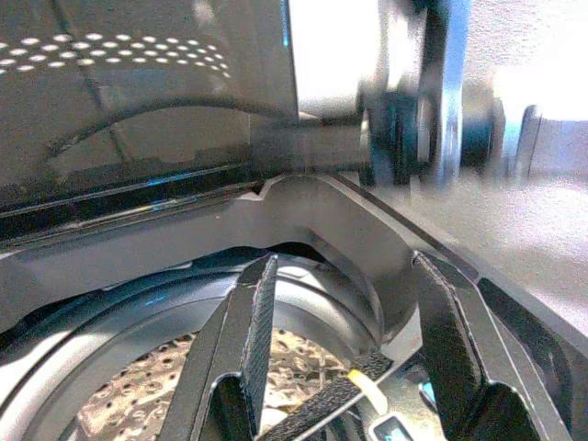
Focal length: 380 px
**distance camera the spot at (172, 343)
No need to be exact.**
52cm

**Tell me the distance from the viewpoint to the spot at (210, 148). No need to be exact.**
45cm

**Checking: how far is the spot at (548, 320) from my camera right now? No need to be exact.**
25cm

